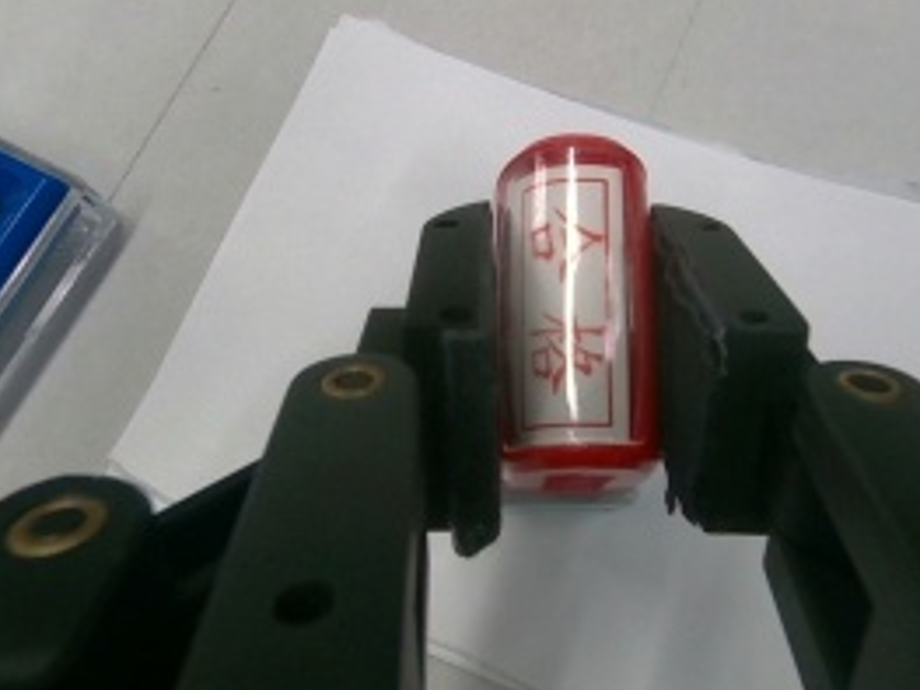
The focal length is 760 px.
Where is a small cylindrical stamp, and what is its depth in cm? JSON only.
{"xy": [571, 320], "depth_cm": 10.0}
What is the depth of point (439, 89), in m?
0.15
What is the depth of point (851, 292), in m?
0.14
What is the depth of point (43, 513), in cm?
6.3
